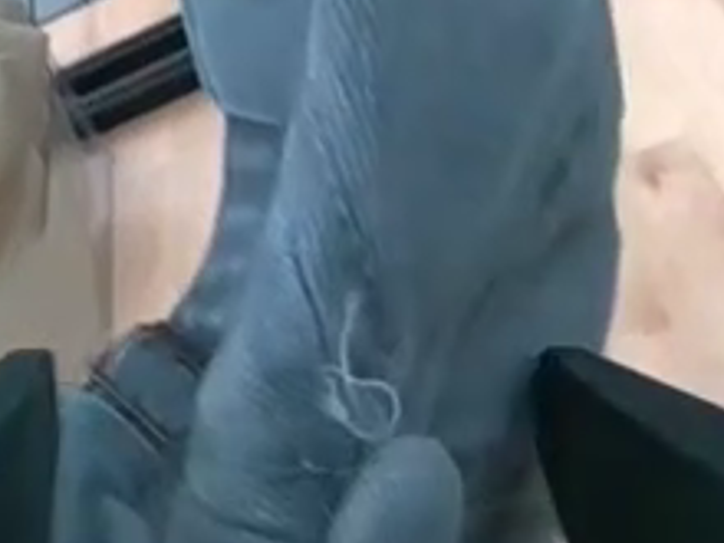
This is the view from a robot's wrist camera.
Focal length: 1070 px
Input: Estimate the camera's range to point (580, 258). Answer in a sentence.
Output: The distance between the camera and point (580, 258) comes out to 126 millimetres.
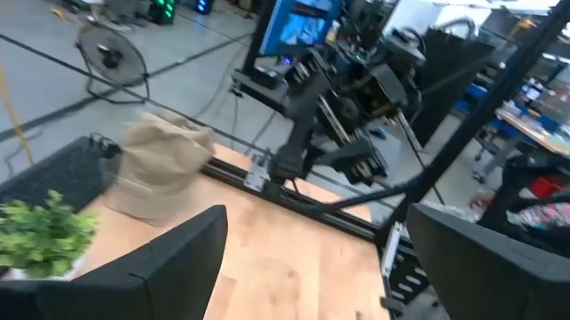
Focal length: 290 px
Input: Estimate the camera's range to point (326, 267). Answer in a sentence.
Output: The distance between the camera and point (326, 267) comes out to 728 millimetres.
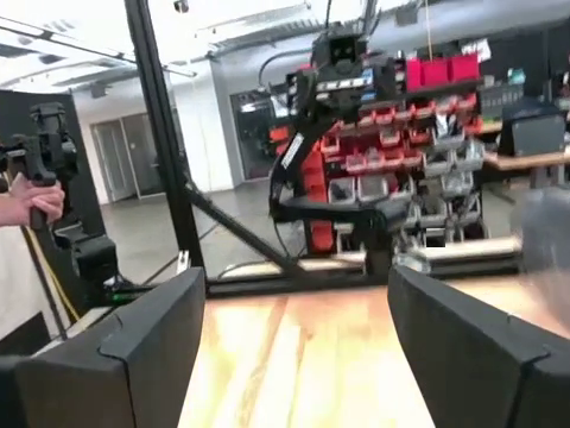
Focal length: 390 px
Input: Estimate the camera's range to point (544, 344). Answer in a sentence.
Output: The distance between the camera and point (544, 344) comes out to 65 millimetres.
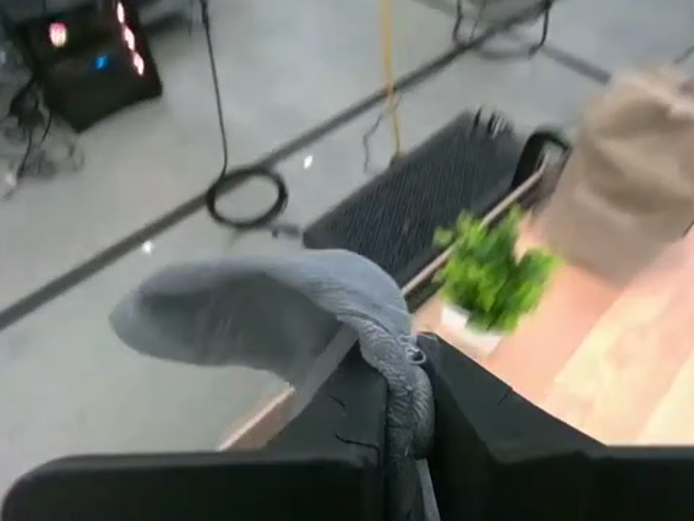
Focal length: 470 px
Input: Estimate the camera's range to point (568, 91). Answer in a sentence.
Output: The distance between the camera and point (568, 91) comes out to 2361 millimetres.
